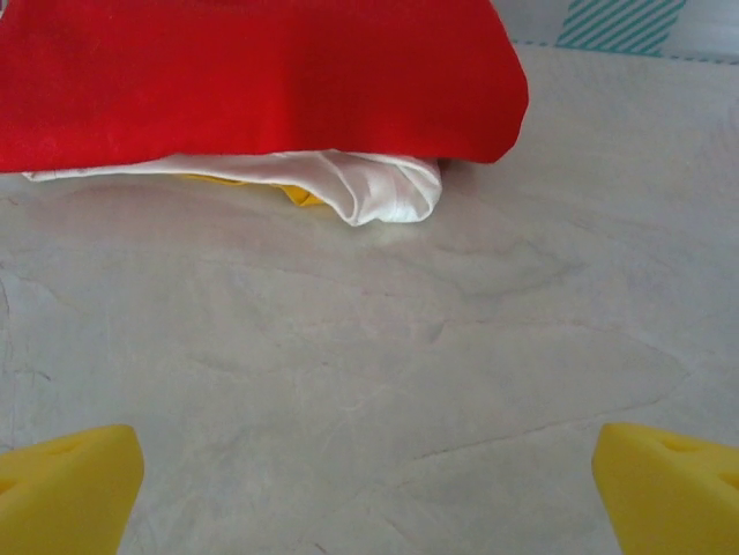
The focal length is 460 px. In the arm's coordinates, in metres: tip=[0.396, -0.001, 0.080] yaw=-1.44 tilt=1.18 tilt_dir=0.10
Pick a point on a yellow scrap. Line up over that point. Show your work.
Yellow scrap: pixel (303, 194)
Spot straight below the gripper: (352, 527)
Gap right in the image ~ -0.027 m
Gap up in the image ~ 0.147 m
Image right, in the arm's axes = (cos(yaw), sin(yaw)) = (cos(-1.44), sin(-1.44)) = (0.130, -0.991)
Image up, in the arm's axes = (-sin(yaw), cos(yaw)) = (0.991, 0.130)
Move = gap right * image right + gap up * image up = -0.027 * (0.130, -0.991) + 0.147 * (0.991, 0.130) = (0.142, 0.046) m
Goal = tip + move = (0.396, -0.001) + (0.142, 0.046) = (0.538, 0.045) m
Length of the move = sqrt(0.142**2 + 0.046**2) = 0.149 m
Already lined up (within 0.02 m)? 0.149 >= 0.02, so no
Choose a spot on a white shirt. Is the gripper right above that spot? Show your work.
White shirt: pixel (387, 191)
Spot straight below the gripper: (352, 527)
Gap right in the image ~ 0.014 m
Gap up in the image ~ 0.140 m
Image right, in the arm's axes = (cos(yaw), sin(yaw)) = (cos(-1.44), sin(-1.44)) = (0.130, -0.991)
Image up, in the arm's axes = (-sin(yaw), cos(yaw)) = (0.991, 0.130)
Move = gap right * image right + gap up * image up = 0.014 * (0.130, -0.991) + 0.140 * (0.991, 0.130) = (0.141, 0.004) m
Goal = tip + move = (0.396, -0.001) + (0.141, 0.004) = (0.537, 0.003) m
Length of the move = sqrt(0.141**2 + 0.004**2) = 0.141 m
Lined up (within 0.02 m)? 0.141 >= 0.02, so no
